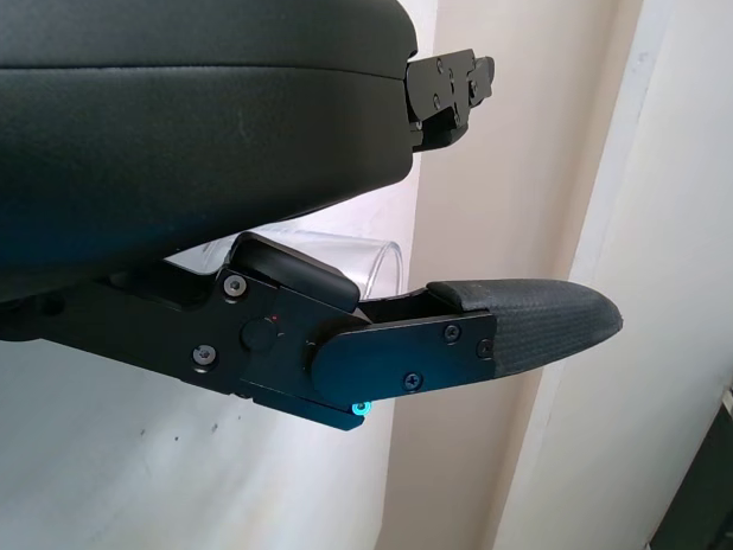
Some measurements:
More than 10 cm between the camera and the point at 279,497? Answer yes or no.
yes

So how far away from us is the point at 477,400 in this picture? (Unit: cm)
~83.7 cm

camera distance: the point at 193,493 less than the point at 441,46? Answer yes or no.
yes

Which object has the greater depth, the point at 491,333 or the point at 68,517?
the point at 68,517

How far is the point at 121,511 from where the picture was taken? (Unit: cm)
~18.4 cm

Between the point at 477,400 and the point at 121,511, what's the distance? (Unit: cm)
~72.9 cm

Measure the point at 491,333 to the point at 441,46, straight line. (Unit: cm)
~56.4 cm

